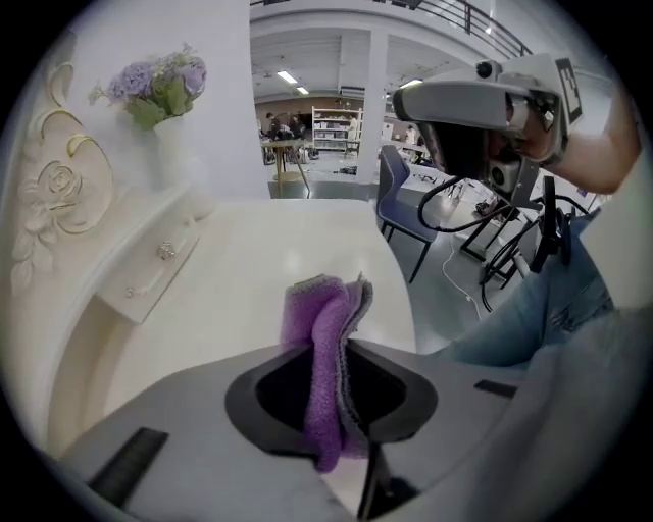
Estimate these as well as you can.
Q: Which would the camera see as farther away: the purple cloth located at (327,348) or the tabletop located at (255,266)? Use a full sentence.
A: Between the purple cloth located at (327,348) and the tabletop located at (255,266), the one lying at greater depth is the tabletop.
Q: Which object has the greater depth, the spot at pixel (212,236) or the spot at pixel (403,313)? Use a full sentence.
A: Seen from the camera, of the spot at pixel (212,236) and the spot at pixel (403,313) the further one is the spot at pixel (212,236).
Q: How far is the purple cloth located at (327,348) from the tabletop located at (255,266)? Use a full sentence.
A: The Euclidean distance from the purple cloth located at (327,348) to the tabletop located at (255,266) measures 0.136 m.
